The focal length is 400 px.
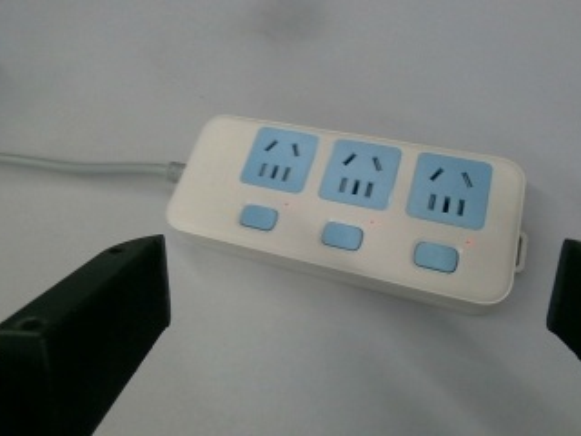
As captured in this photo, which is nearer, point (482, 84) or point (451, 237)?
point (451, 237)

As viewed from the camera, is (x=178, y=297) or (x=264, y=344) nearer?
(x=264, y=344)

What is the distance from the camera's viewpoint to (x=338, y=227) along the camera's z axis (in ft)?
0.59

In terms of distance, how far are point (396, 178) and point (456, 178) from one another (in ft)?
0.09

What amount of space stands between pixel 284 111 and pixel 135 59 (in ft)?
0.43

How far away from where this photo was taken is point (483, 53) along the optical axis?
0.757 ft

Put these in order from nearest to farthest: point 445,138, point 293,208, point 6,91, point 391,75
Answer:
point 293,208 → point 445,138 → point 391,75 → point 6,91

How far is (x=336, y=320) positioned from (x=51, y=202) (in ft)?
0.65

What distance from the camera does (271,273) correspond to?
20.9cm

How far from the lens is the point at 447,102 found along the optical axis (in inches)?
8.82

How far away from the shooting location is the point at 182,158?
252 mm

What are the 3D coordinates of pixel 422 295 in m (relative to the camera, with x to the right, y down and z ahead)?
(0.058, 0.034, 0.170)

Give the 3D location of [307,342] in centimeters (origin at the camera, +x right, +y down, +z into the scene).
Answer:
(0.9, 6.0, 19.1)

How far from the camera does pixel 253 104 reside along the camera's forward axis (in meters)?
0.26

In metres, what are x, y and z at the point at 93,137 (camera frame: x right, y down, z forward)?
(-0.133, -0.055, 0.277)

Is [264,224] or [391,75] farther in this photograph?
[391,75]

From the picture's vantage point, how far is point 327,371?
184 mm

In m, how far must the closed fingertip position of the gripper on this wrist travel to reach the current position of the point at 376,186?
0.08

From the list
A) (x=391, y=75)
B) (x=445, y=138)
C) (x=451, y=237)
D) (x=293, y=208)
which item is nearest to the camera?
(x=451, y=237)

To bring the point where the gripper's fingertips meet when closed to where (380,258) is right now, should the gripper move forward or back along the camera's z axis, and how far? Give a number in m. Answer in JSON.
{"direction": "forward", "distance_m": 0.060}

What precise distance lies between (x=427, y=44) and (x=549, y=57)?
0.07m

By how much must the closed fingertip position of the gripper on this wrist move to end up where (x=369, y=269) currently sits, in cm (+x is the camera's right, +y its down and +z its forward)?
(1.8, 1.6, 5.9)

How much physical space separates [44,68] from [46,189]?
11.4 centimetres

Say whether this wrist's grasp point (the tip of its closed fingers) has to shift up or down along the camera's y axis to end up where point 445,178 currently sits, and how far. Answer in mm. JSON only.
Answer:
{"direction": "up", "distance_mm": 25}

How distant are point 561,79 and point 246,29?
0.21 m

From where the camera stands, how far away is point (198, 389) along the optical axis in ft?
0.64

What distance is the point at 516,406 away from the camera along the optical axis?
160 mm
